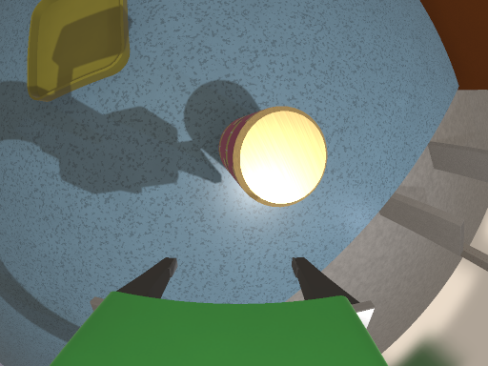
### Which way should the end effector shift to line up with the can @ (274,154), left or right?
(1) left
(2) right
2

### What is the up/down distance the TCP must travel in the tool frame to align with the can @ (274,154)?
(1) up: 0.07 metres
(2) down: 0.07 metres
1

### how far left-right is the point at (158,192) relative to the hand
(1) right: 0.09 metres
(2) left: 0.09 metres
2

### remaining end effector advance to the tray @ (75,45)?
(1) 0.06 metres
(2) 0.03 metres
1

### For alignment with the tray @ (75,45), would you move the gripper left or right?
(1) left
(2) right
1

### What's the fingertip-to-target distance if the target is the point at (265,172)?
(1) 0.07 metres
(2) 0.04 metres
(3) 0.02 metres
1

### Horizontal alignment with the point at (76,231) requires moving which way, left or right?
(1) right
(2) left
2

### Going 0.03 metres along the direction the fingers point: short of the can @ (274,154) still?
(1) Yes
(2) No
2

